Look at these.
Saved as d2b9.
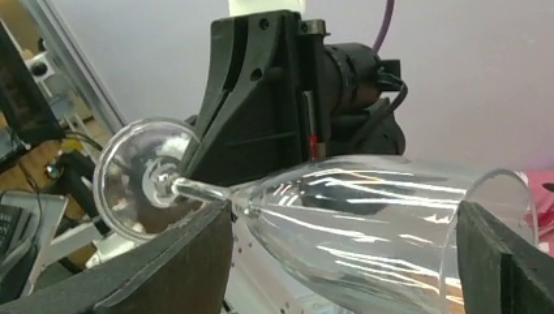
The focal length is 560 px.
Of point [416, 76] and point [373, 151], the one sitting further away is point [416, 76].
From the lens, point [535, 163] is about 847 mm away.
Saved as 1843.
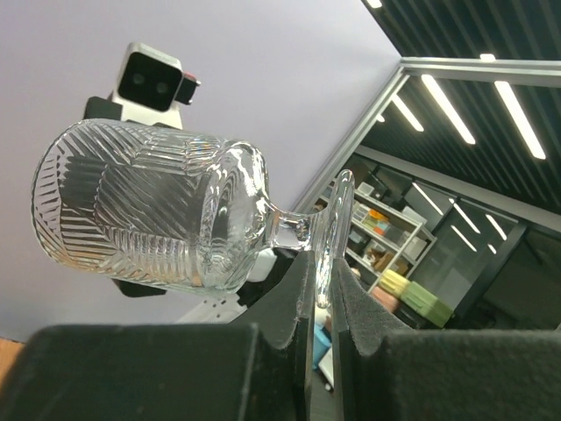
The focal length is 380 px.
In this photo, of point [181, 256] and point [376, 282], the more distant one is point [376, 282].
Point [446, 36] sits 2589 mm from the camera.
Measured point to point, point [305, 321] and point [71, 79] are 724 mm apart.
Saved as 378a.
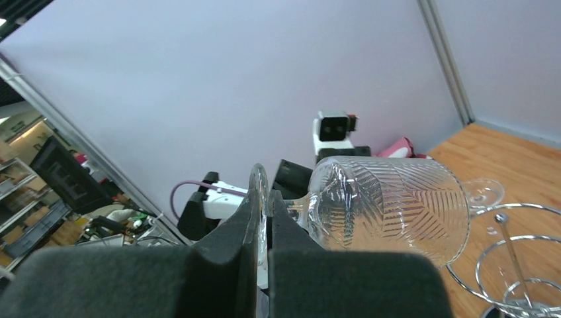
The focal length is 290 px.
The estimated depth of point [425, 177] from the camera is 158 mm.
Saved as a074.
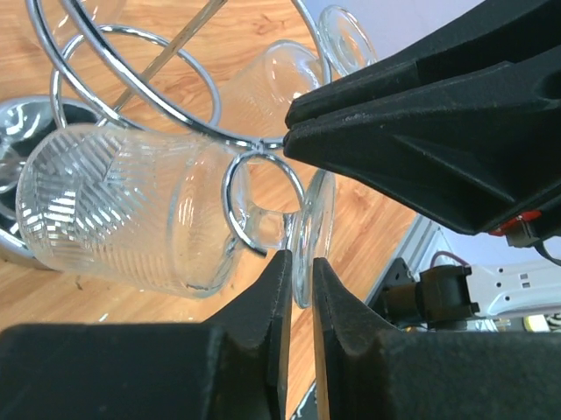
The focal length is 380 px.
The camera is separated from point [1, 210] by 278 mm.
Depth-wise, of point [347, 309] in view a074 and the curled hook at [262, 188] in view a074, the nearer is point [347, 309] in view a074.
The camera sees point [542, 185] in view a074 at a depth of 114 mm.
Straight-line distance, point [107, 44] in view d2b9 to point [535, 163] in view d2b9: 706 mm.
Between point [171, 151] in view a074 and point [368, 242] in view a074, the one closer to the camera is point [171, 151] in view a074.
